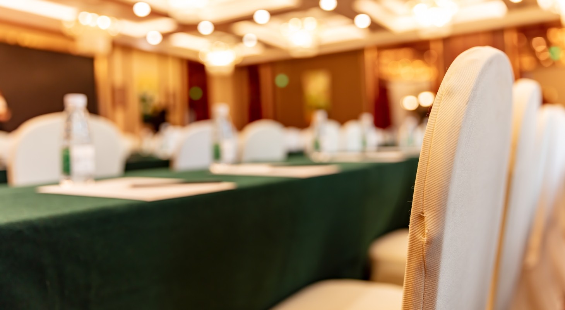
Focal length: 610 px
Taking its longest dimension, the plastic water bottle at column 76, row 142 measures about 0.21 m.
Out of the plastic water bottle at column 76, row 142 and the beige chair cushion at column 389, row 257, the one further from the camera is the beige chair cushion.
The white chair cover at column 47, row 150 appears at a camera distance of 1.86 m.
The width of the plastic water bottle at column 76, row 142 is 0.07 m.
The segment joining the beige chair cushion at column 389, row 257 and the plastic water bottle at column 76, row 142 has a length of 0.85 m.
